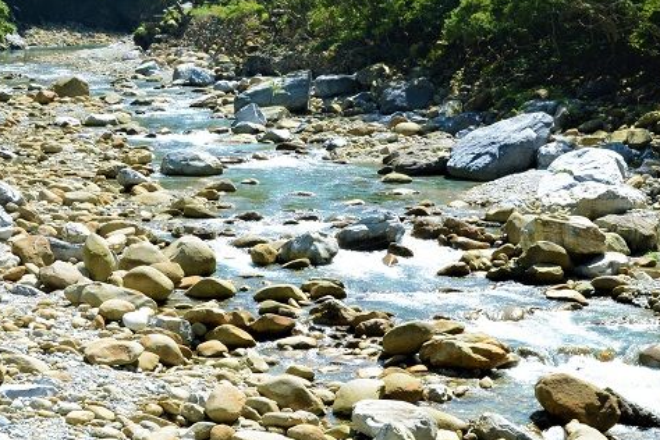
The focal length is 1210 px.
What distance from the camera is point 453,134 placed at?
32628mm

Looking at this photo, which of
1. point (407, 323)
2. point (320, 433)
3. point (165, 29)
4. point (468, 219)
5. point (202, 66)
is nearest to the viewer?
point (320, 433)

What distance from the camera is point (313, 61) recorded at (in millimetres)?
45071

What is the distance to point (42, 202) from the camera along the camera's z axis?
73.3ft

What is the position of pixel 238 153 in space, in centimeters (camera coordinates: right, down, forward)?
(-230, -167, 3051)

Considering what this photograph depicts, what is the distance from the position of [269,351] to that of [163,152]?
16.3 metres

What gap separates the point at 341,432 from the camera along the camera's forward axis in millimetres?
11889

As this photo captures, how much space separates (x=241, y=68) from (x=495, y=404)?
3664 centimetres

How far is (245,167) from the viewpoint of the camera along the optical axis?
94.5 feet

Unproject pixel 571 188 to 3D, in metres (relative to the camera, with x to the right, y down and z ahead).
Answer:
(4.75, -0.61, 23.79)

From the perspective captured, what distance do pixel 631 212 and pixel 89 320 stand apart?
11416 millimetres

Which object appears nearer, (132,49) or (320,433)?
(320,433)

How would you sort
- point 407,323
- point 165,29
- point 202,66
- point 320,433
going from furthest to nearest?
point 165,29
point 202,66
point 407,323
point 320,433

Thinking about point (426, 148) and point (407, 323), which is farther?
point (426, 148)

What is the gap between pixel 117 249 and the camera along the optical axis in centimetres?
1895

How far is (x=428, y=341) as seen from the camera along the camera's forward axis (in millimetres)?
14593

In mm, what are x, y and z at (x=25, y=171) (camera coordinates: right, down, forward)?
(-6347, -1000, 25155)

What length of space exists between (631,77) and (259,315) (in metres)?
19.7

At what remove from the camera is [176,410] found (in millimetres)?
11945

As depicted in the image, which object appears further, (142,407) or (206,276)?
(206,276)

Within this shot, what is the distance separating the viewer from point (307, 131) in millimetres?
33852

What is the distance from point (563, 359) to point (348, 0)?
29.9m

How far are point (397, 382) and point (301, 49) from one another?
116ft
